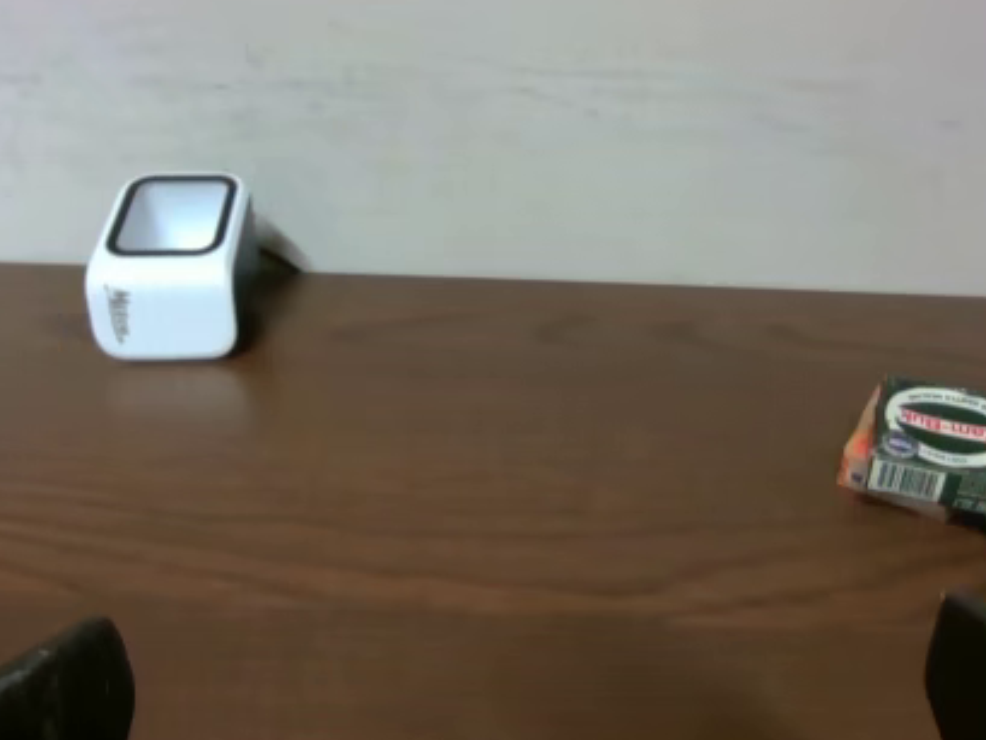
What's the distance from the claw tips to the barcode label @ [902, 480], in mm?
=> 331 millimetres
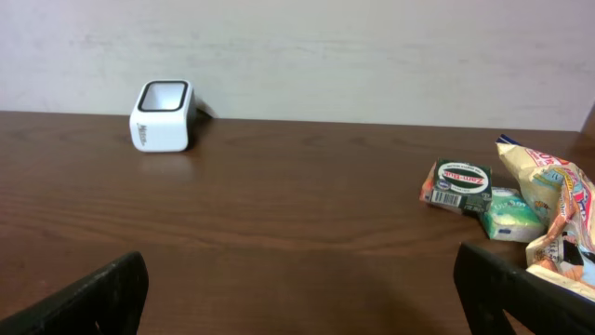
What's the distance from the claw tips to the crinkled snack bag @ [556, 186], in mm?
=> 339 millimetres
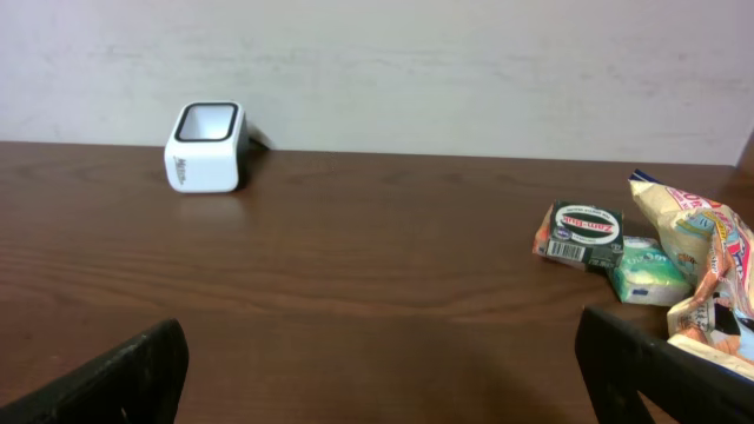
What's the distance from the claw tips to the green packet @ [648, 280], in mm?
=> 340 millimetres
